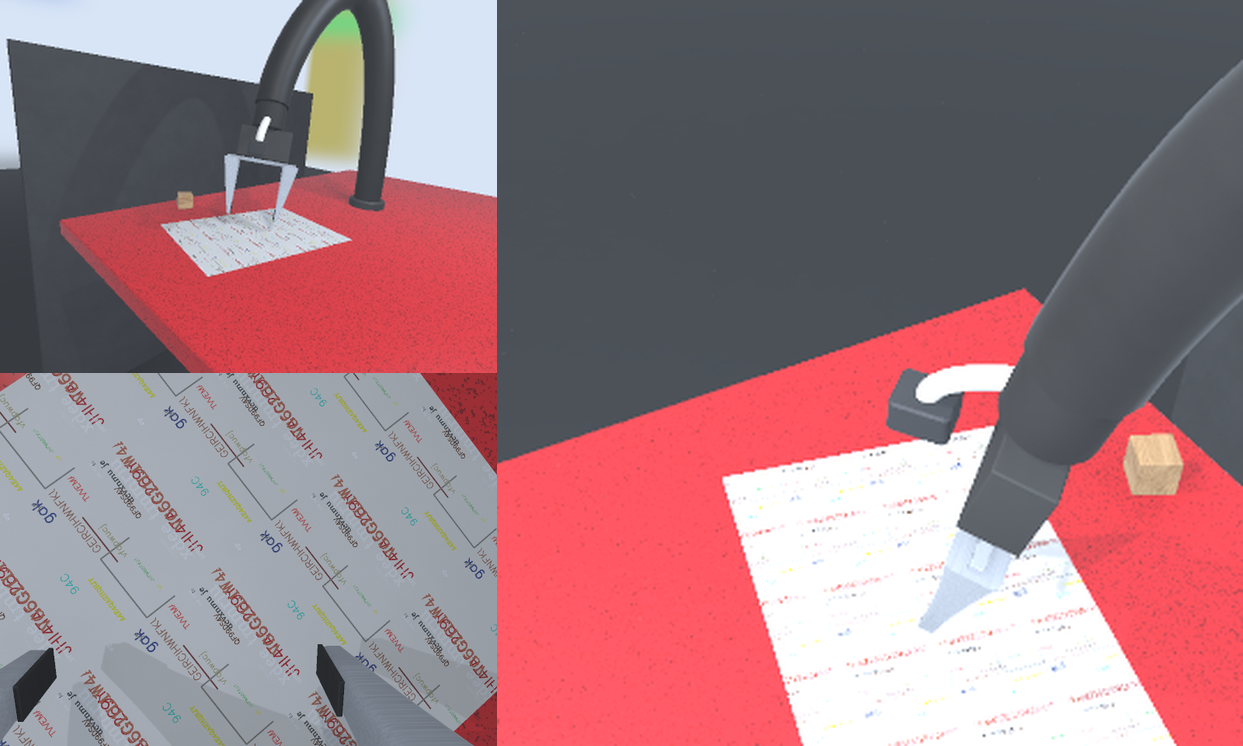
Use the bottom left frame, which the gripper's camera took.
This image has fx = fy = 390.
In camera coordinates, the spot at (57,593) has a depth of 13.7 centimetres.
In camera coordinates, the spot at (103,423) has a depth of 14.3 centimetres.
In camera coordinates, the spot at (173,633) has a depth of 14.4 centimetres.
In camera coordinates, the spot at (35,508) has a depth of 13.7 centimetres.
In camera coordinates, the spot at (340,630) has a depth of 15.5 centimetres.
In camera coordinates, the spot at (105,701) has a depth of 13.8 centimetres.
